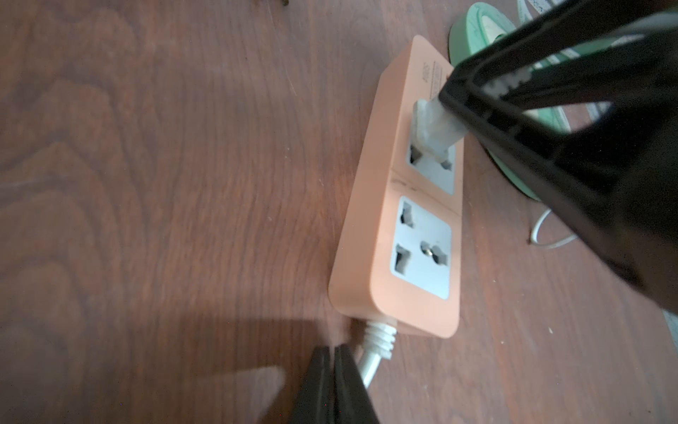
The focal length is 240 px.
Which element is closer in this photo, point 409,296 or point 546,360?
point 409,296

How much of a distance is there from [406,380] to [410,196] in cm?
8.2

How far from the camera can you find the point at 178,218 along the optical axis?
3.23 inches

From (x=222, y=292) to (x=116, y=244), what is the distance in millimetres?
34

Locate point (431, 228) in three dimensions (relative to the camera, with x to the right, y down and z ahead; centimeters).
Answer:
(4.1, 0.5, 10.2)

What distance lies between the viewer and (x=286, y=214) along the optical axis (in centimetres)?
10.2

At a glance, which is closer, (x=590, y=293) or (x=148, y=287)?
(x=148, y=287)

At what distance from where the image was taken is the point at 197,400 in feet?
0.240

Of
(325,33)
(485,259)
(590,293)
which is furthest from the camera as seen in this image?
(590,293)

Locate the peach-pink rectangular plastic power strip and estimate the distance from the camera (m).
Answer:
(381, 227), 0.089 m

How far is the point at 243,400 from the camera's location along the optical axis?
79mm

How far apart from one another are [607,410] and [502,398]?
173 millimetres

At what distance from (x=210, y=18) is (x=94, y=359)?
126 millimetres

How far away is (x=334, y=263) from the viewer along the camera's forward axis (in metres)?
0.107

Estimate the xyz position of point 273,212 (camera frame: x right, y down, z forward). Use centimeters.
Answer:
(-2.6, -0.1, 9.9)

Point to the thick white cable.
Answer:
(370,363)

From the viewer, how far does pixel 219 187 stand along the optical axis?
0.299 ft

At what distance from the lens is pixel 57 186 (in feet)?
0.226

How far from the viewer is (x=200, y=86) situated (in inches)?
3.80
